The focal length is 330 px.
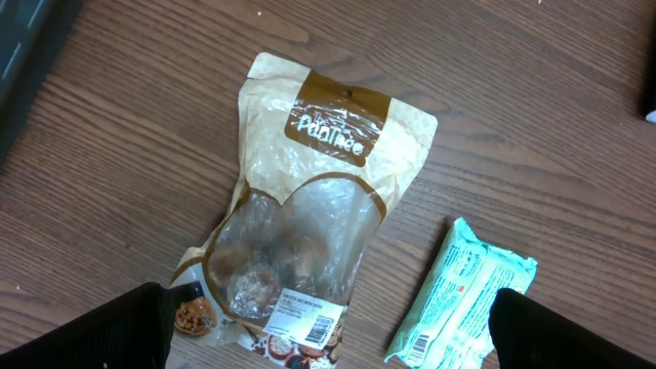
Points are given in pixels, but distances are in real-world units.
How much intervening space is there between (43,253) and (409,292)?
0.966 ft

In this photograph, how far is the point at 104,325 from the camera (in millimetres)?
70

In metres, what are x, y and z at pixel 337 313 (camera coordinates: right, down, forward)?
(0.006, 0.093, 0.243)

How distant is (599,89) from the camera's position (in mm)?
290

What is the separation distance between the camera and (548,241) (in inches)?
11.33

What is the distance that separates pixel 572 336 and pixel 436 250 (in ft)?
0.722

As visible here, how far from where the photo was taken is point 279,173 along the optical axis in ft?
0.791

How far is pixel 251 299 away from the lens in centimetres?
22.7

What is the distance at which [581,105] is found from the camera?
0.289 meters

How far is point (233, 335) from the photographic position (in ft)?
0.775

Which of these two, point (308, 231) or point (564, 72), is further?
point (564, 72)

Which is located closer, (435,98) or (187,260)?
(187,260)

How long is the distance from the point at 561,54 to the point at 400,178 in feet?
0.598

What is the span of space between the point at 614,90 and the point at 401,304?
10.46 inches

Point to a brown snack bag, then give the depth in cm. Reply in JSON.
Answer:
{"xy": [306, 205], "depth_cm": 24.6}

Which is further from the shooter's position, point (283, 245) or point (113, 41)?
point (113, 41)

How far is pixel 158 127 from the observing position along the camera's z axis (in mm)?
263

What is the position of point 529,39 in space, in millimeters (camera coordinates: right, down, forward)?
(173, -126, 285)
